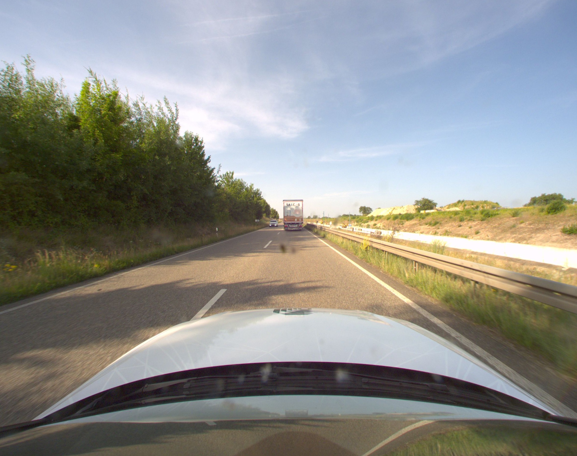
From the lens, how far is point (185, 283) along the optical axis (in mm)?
5975

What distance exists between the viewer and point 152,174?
15.6 m

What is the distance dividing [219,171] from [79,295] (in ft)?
73.9

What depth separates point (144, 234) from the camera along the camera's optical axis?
15149 mm

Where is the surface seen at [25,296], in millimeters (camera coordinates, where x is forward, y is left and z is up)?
(4994, 5496, -1404)

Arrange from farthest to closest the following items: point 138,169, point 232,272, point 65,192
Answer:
point 138,169, point 65,192, point 232,272

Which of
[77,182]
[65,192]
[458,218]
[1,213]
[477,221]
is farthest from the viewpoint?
[458,218]

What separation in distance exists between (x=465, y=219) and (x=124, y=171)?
244 feet

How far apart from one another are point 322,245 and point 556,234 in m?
46.7

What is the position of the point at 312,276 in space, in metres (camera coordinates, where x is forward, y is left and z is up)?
(6.37, -0.63, -1.29)

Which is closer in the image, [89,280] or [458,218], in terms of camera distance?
[89,280]

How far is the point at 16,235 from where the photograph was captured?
8.50 metres

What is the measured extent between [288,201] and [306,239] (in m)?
12.4

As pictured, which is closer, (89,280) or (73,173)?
(89,280)

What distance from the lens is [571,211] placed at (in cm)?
4122

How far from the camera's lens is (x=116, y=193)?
576 inches

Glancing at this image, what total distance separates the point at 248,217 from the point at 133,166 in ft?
121

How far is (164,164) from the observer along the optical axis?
54.1 ft

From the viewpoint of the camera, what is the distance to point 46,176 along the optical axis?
9.68 m

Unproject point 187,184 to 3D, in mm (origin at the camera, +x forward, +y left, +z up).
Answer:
(18919, 8212, 3495)

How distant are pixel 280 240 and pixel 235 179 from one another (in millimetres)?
33251

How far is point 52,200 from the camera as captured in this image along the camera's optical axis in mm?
10217

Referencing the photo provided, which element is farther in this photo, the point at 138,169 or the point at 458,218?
the point at 458,218
